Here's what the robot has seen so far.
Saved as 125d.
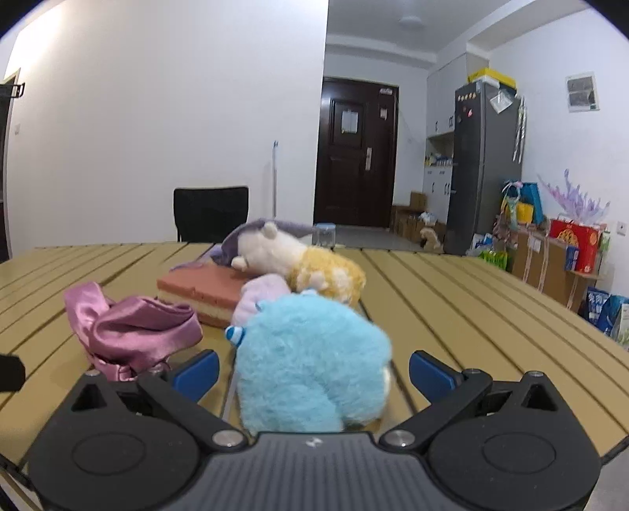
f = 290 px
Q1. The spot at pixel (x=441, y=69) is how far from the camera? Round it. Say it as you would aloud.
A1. nine feet

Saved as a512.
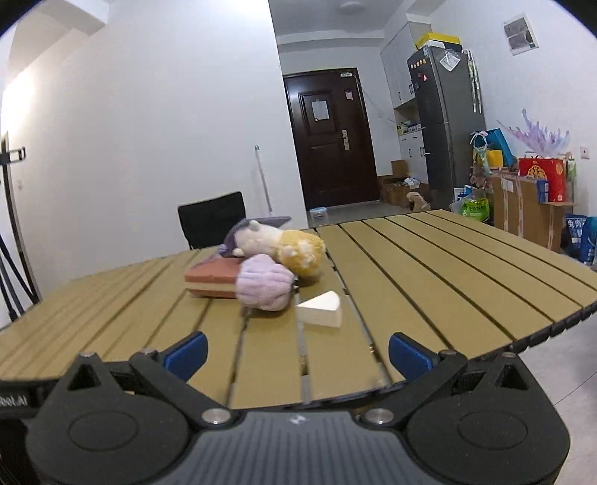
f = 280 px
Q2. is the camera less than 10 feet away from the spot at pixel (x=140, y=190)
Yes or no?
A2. yes

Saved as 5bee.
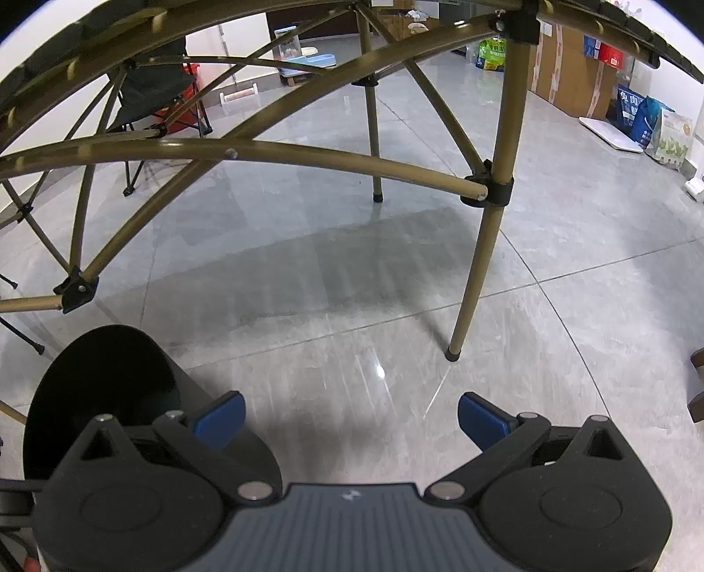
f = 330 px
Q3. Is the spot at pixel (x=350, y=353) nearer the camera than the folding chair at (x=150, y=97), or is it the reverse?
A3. the spot at pixel (x=350, y=353)

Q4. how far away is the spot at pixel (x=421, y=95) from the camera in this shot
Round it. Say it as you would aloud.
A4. four feet

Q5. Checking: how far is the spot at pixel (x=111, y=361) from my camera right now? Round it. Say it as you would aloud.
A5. one foot

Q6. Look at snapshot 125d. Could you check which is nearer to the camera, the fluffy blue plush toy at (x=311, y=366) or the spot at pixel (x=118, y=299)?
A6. the fluffy blue plush toy at (x=311, y=366)

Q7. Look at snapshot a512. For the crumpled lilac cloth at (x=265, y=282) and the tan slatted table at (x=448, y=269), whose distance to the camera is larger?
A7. the tan slatted table

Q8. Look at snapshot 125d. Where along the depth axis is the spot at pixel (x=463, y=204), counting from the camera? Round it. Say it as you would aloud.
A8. eight feet

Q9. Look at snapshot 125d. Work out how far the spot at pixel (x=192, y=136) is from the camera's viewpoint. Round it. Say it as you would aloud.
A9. five feet

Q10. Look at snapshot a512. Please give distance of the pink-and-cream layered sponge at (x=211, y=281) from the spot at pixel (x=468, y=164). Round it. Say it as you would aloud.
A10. nine feet

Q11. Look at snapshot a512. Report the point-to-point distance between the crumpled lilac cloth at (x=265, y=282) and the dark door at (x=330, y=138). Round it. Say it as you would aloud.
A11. thirteen feet

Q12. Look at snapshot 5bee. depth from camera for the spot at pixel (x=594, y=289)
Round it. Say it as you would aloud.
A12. two feet

